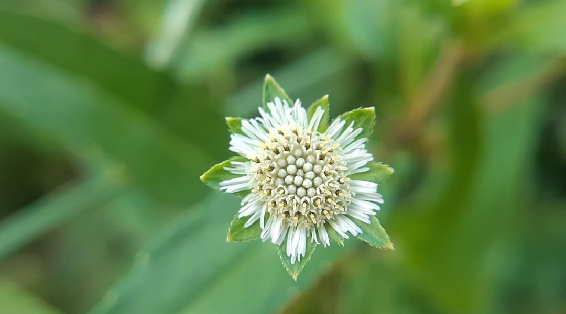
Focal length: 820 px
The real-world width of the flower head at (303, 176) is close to 1.1 centimetres.
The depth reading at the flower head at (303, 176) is 4.3 centimetres.
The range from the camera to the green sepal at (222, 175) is 4.3 centimetres.
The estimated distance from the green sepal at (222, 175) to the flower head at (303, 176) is 0.4 centimetres.
